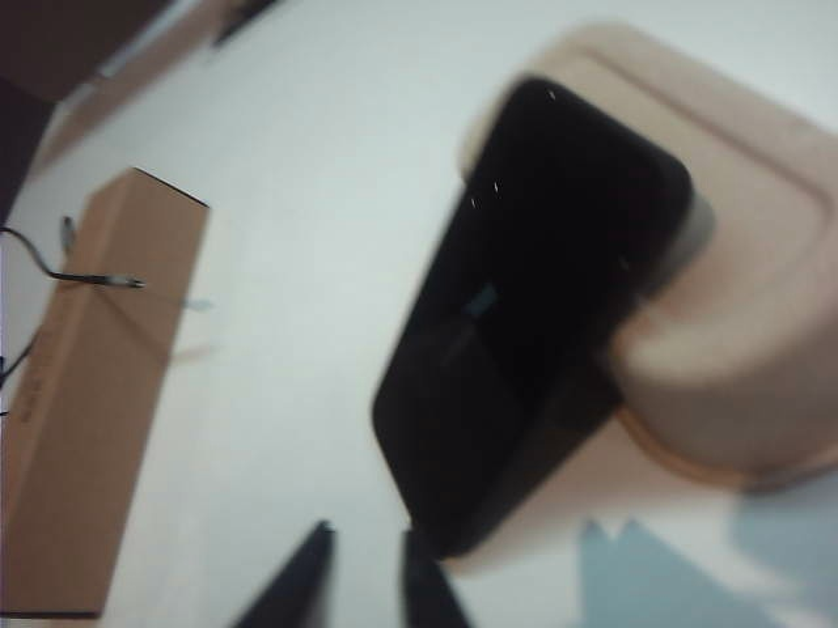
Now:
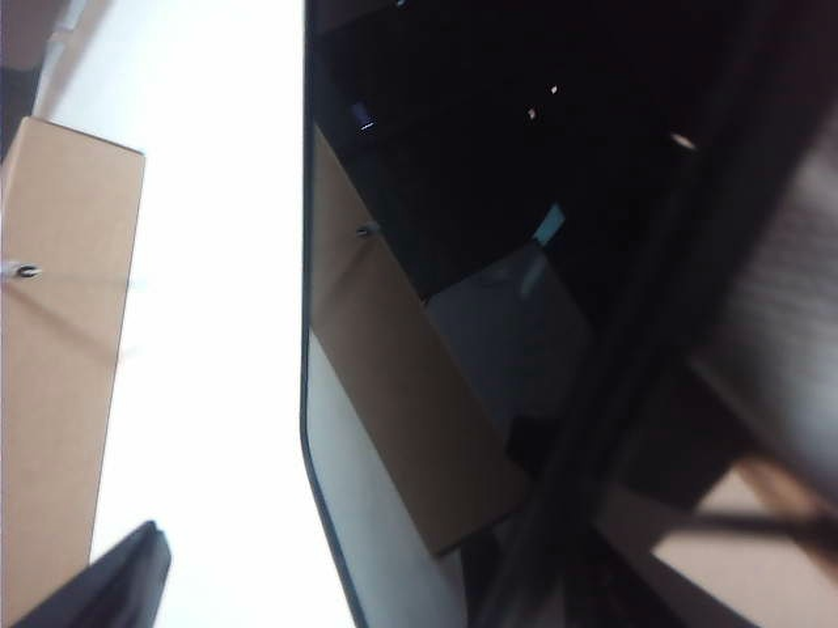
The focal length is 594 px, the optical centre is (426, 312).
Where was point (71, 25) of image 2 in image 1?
[108, 73]
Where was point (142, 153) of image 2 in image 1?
[208, 206]
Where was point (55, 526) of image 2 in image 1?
[108, 483]
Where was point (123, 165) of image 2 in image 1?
[194, 213]
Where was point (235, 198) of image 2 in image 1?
[309, 257]
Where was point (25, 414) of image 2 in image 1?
[100, 391]
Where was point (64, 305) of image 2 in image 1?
[139, 313]
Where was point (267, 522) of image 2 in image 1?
[329, 467]
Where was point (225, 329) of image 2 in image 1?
[295, 344]
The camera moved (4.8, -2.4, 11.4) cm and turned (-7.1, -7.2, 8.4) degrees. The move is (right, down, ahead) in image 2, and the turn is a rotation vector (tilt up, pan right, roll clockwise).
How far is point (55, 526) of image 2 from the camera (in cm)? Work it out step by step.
Same point in image 1: (108, 483)
Lens distortion: small
Without the rotation = (108, 483) rotated by (7.1, 7.2, -8.4) degrees = (226, 434)
Parallax in x = 226 − 55 = 171 px
Pixels from centre = 226 − 426 = -200 px
Depth = (focal length × move right − pixels from centre × move ahead) / parallax = (594 × 4.8 − (-200) × 11.4) / 171 = (2851.2 − (-2280)) / 171 = 5131.2 / 171 = 30.0 cm
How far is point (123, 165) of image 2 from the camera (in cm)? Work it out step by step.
Same point in image 1: (194, 213)
Lens distortion: small
Without the rotation = (194, 213) rotated by (7.1, 7.2, -8.4) degrees = (255, 171)
Parallax in x = 255 − 123 = 132 px
Pixels from centre = 255 − 426 = -171 px
Depth = (focal length × move right − pixels from centre × move ahead) / parallax = (594 × 4.8 − (-171) × 11.4) / 132 = (2851.2 − (-1949.4)) / 132 = 4800.6 / 132 = 36.4 cm
